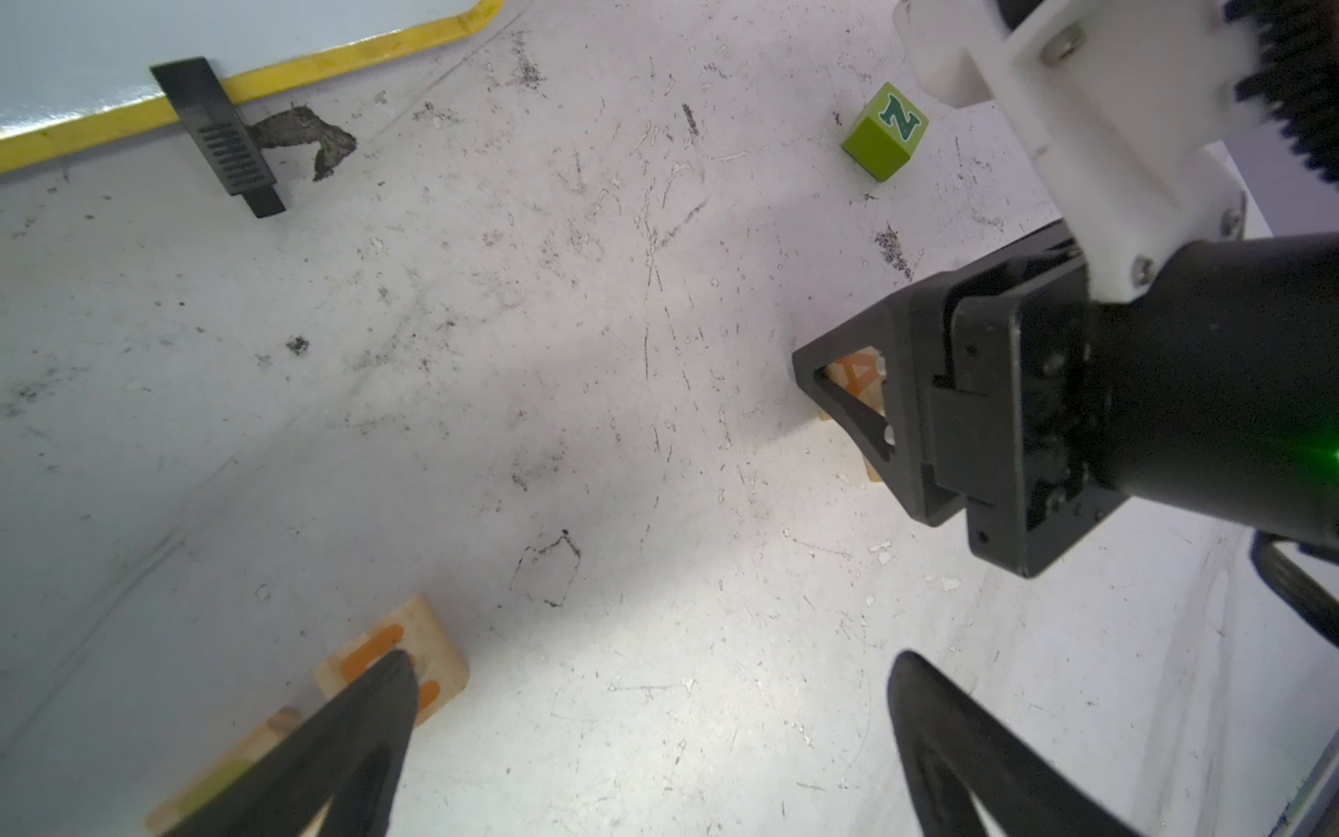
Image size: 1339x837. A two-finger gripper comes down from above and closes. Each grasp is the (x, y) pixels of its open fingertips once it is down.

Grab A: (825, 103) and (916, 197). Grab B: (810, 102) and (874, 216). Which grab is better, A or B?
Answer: A

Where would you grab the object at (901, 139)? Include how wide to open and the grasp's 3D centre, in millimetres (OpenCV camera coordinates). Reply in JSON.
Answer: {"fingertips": [[838, 106], [914, 174]], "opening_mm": 52, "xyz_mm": [113, -132, 244]}

